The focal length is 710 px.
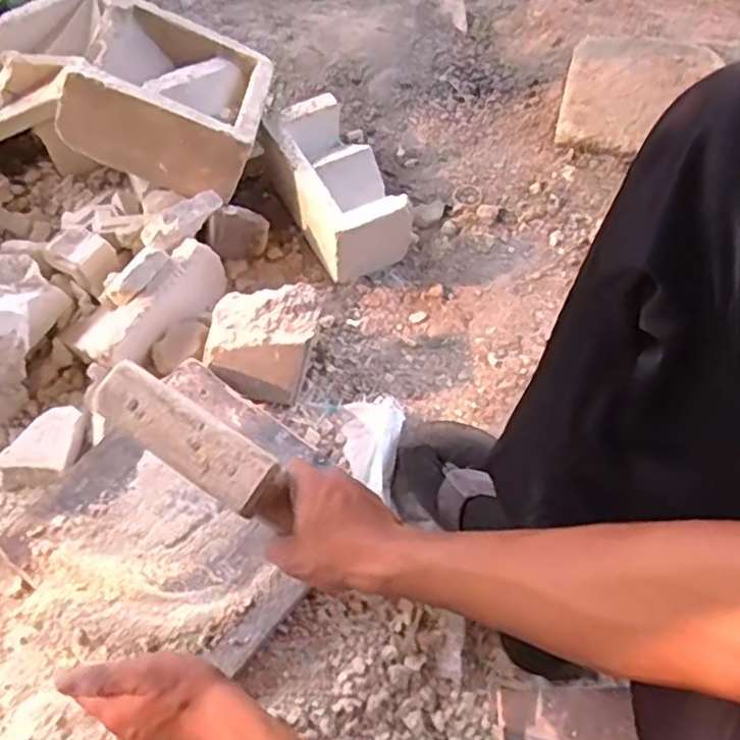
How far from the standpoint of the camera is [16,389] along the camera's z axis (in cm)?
76.5

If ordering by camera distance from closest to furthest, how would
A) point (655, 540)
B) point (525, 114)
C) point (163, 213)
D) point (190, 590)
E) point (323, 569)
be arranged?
1. point (655, 540)
2. point (323, 569)
3. point (190, 590)
4. point (163, 213)
5. point (525, 114)

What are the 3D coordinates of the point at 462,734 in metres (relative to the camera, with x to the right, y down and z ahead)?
(0.081, 0.321, 0.627)

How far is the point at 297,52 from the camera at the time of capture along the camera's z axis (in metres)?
1.028

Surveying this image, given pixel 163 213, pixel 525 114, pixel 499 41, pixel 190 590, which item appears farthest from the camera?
pixel 499 41

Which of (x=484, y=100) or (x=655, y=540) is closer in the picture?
(x=655, y=540)

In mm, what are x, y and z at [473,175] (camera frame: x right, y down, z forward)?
(134, -251, 920)

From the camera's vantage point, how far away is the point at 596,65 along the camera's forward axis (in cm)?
95.2

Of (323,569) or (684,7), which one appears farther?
(684,7)

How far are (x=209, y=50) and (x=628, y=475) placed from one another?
0.737 metres

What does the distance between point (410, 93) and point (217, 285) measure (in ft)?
1.382

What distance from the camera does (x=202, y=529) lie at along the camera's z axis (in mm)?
636

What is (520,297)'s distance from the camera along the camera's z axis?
0.840 m

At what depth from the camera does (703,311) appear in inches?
13.58

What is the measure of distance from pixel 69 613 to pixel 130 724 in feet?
0.491

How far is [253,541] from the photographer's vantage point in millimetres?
631

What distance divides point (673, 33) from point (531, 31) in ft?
0.684

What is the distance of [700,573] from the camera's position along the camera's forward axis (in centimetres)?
32.7

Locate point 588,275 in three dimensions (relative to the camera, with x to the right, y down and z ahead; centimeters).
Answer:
(12.1, -5.2, 39.5)

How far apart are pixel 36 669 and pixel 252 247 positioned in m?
0.491

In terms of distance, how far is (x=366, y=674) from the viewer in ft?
2.016

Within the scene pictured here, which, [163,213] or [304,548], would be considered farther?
[163,213]

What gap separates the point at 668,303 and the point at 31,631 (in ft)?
1.825
